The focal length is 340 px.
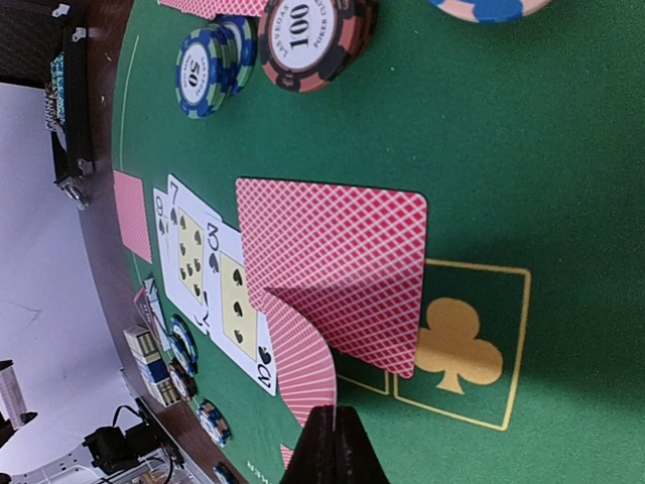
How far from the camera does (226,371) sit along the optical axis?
0.689ft

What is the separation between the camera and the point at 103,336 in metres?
0.66

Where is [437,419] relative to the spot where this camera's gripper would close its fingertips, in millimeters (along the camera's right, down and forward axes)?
(37, 9, 13)

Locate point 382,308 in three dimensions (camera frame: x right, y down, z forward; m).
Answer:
(0.018, 0.022, 0.109)

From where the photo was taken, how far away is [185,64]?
0.13m

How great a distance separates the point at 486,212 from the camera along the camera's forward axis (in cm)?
8.0

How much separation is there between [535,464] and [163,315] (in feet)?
0.94

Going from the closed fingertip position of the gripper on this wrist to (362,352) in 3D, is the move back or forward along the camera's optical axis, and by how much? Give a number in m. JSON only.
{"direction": "forward", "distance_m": 0.029}

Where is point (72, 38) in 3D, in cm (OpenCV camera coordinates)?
(-33.2, -26.1, 30.4)

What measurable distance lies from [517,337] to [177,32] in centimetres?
21.0

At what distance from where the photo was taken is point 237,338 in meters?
0.18

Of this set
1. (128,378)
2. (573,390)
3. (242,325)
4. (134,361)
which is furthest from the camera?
(128,378)

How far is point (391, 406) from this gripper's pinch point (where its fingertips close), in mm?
36

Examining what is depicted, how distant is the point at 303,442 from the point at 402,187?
7.2 centimetres

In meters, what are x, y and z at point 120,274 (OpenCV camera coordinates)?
(-0.259, 0.044, 0.373)

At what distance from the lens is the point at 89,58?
0.32m

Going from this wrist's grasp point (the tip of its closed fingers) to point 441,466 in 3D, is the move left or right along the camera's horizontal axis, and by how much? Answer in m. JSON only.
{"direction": "right", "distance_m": 0.043}

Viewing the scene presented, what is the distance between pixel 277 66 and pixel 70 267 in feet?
2.40

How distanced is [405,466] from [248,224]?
0.13 m

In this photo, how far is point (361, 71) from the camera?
0.302 feet

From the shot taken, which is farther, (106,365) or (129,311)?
(106,365)

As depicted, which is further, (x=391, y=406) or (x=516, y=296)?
(x=391, y=406)

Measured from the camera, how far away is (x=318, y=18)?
0.263 ft

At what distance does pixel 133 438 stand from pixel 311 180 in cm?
67.3

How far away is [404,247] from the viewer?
0.323 feet

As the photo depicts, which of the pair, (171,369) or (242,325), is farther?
(171,369)

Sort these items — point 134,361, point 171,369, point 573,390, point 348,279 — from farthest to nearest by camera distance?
1. point 134,361
2. point 171,369
3. point 348,279
4. point 573,390
